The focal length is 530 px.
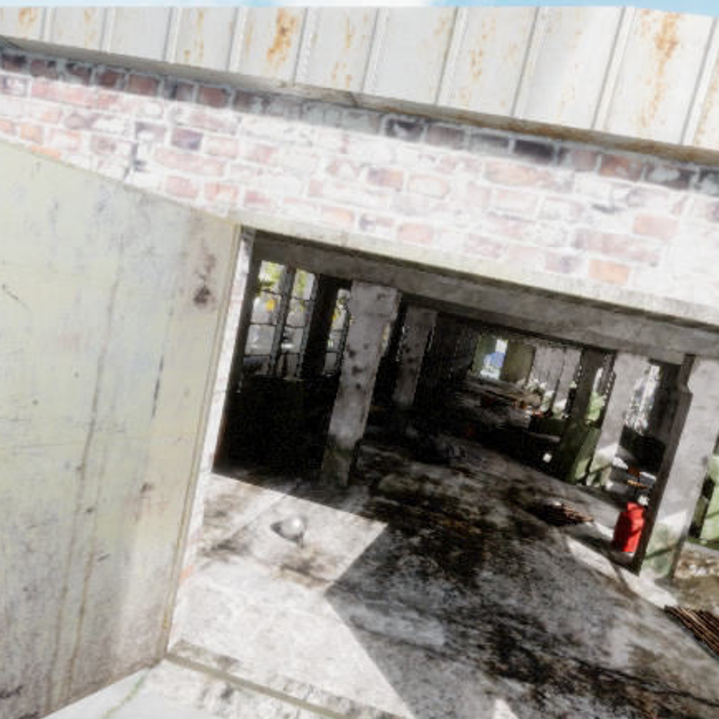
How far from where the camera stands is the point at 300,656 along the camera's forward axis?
5093 millimetres

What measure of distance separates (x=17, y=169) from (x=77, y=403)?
1420 mm

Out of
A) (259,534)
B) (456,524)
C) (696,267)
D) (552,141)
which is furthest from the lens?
(456,524)

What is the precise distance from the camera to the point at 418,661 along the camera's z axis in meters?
5.32

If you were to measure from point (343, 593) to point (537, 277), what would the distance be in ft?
15.1

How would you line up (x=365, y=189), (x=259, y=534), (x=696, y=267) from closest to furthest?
(x=696, y=267) → (x=365, y=189) → (x=259, y=534)

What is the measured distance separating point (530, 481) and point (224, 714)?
1106 cm

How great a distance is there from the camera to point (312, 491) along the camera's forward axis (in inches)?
385

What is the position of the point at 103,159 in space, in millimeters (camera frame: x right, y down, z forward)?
(-2111, -1647, 4747)

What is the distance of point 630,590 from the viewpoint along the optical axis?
8038 mm

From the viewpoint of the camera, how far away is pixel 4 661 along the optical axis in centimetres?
362

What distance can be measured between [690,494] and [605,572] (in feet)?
6.38

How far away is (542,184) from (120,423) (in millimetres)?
3483

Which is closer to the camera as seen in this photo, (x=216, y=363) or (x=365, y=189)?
(x=365, y=189)

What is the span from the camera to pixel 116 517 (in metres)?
4.06

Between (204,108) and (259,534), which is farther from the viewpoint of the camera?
(259,534)

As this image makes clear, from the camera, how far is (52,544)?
371cm

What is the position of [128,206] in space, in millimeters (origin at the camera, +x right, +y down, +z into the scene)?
(-1480, -979, 3653)

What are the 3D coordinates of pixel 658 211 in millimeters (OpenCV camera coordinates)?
(2097, -1028, 3611)

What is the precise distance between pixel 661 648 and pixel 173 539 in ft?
20.6

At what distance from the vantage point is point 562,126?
11.7 feet

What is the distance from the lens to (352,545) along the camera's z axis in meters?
7.78
